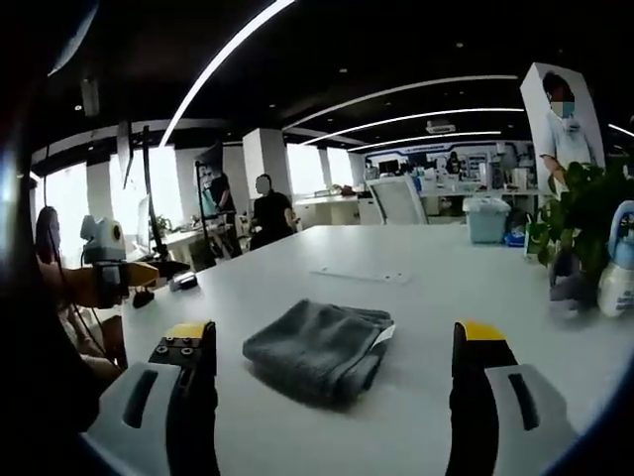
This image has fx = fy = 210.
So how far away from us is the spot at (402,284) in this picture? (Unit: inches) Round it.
Roughly 18 in.
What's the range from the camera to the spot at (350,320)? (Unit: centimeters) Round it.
Looks like 29 cm.
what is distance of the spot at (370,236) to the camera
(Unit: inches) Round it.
Estimated at 36 in.
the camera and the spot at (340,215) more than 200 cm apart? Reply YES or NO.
YES
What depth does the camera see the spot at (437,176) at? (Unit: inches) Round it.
Depth: 115 in.
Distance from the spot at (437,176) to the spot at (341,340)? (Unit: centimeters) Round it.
332 cm or so.
